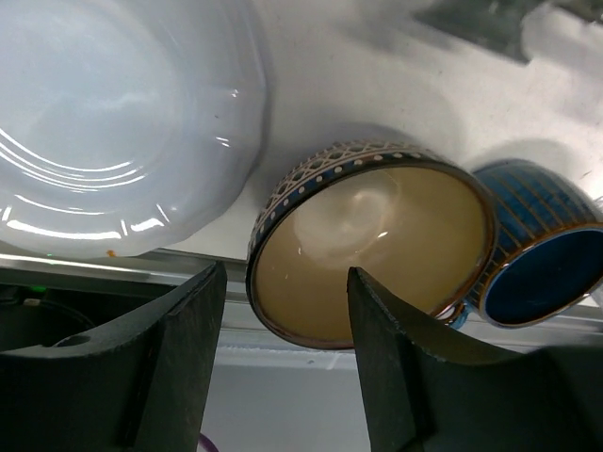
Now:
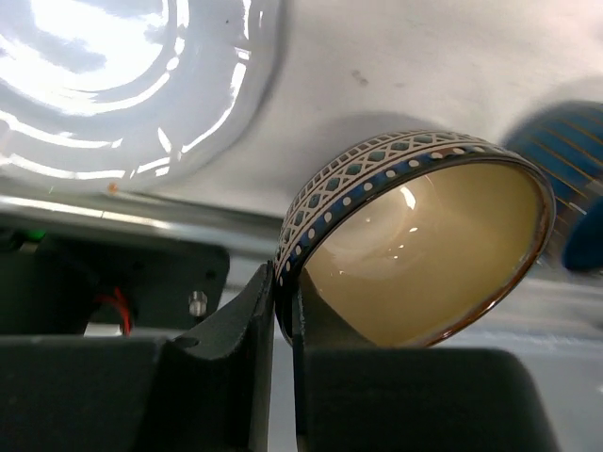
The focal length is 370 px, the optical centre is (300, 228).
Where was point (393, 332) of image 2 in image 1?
hidden
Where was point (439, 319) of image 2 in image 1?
hidden
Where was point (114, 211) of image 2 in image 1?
[111, 265]
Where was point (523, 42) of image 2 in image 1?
[492, 116]
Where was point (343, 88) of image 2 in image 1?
hidden
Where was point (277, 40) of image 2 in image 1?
[263, 122]
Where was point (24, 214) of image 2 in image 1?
[26, 271]
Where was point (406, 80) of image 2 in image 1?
hidden
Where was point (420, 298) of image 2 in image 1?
hidden
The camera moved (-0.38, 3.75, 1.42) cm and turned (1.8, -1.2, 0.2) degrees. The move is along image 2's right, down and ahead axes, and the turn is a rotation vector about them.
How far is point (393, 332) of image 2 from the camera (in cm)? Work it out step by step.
Match in image 1: hidden, so can't triangulate
Estimated depth ≈ 18.2 cm
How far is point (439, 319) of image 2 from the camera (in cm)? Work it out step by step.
Match in image 1: hidden, so can't triangulate
Estimated depth ≈ 18.1 cm
